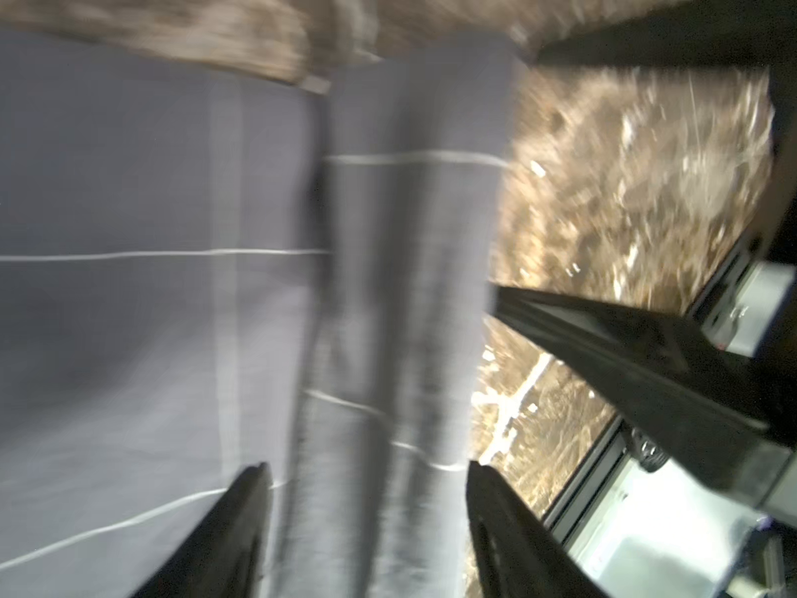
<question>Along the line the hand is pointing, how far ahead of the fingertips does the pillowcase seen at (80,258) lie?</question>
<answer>4cm.</answer>
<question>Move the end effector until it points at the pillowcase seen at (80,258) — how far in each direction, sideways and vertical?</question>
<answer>Left by 10cm, then up by 5cm.</answer>
